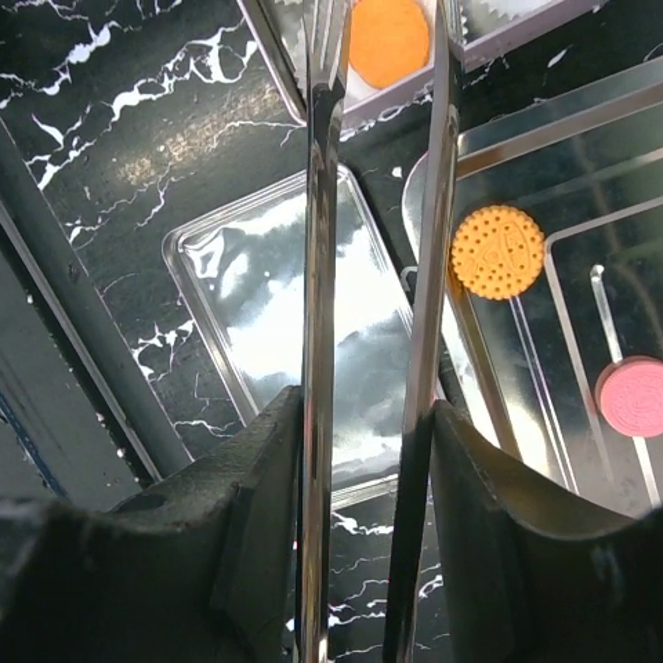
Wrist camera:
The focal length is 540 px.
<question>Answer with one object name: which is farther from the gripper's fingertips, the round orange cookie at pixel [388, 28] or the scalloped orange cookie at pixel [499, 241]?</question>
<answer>the round orange cookie</answer>
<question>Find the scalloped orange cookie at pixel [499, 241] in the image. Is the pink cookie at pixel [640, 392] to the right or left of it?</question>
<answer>right</answer>
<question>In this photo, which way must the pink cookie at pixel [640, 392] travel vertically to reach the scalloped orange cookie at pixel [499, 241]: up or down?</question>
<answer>up</answer>
